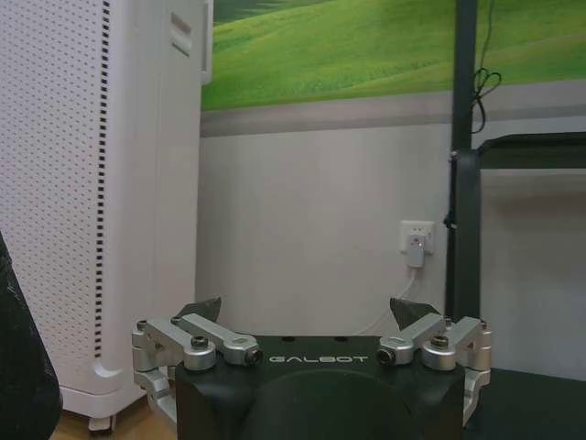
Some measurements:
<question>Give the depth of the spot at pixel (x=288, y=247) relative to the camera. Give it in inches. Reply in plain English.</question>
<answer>Depth: 42.1 in.</answer>
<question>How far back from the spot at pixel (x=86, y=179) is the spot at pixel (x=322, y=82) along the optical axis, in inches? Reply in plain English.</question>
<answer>by 15.0 in</answer>
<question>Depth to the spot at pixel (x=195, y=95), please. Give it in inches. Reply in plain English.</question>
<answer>34.0 in, roughly.</answer>
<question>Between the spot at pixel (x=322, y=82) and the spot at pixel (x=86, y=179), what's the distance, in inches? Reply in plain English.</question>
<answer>Somewhere around 26.9 in.</answer>
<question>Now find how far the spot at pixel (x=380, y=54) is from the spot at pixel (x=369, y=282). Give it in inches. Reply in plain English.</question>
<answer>Looks like 24.6 in.</answer>
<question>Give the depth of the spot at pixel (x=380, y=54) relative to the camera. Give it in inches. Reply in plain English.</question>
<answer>38.2 in from the camera.</answer>
